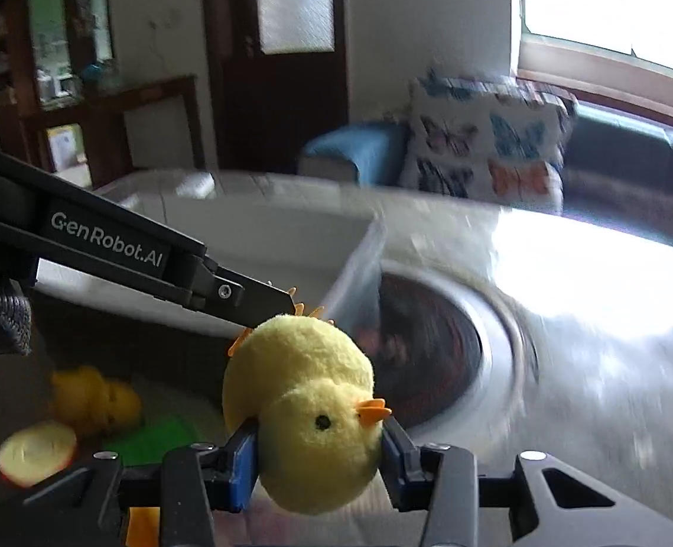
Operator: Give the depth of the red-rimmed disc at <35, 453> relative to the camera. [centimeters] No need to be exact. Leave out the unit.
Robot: 21
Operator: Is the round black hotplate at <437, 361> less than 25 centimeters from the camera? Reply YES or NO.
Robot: NO
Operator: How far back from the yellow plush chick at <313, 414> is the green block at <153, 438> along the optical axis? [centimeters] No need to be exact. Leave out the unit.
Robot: 11
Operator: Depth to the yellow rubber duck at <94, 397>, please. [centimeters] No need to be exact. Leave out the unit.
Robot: 25
